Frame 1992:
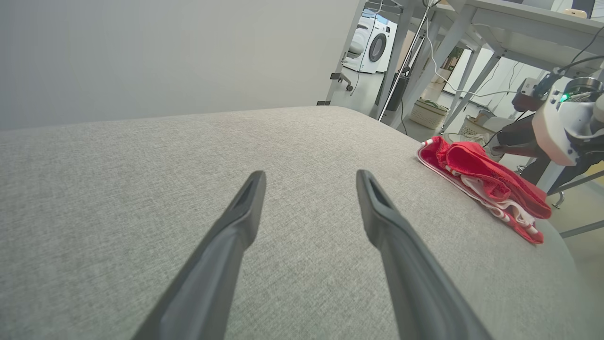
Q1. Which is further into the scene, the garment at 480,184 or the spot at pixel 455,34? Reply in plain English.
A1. When the garment at 480,184 and the spot at pixel 455,34 are compared by camera distance, the farther is the spot at pixel 455,34.

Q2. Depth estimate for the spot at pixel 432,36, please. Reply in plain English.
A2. In camera coordinates, the spot at pixel 432,36 has a depth of 107.8 cm.

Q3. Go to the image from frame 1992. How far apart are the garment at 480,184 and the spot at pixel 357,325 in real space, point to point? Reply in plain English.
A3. The Euclidean distance from the garment at 480,184 to the spot at pixel 357,325 measures 27.5 cm.

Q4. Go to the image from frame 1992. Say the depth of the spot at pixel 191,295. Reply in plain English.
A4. From where the picture was taken, the spot at pixel 191,295 is about 5.8 cm away.

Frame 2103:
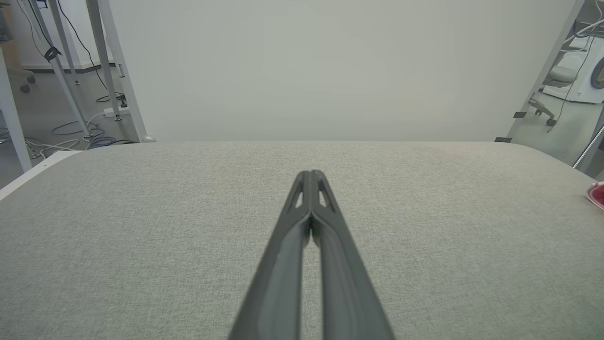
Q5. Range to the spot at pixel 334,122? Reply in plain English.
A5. From the viewpoint of this photo, the spot at pixel 334,122 is 71.8 cm away.

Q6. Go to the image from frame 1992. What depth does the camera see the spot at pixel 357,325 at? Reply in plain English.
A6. In camera coordinates, the spot at pixel 357,325 has a depth of 12.4 cm.

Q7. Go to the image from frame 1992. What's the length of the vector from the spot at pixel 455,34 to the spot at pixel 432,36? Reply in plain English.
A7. Going straight from the spot at pixel 455,34 to the spot at pixel 432,36 covers 29.5 cm.

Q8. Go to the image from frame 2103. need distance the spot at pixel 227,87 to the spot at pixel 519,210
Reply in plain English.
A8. A straight line from the spot at pixel 227,87 to the spot at pixel 519,210 would be 67.8 cm long.

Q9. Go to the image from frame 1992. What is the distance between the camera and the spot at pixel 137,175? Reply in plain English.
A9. Judging by eye, the spot at pixel 137,175 is 17.0 cm from the camera.

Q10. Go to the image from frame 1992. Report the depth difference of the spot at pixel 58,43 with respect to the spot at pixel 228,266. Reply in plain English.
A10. Compared with the spot at pixel 228,266, the spot at pixel 58,43 is farther from the lens by 25.0 cm.

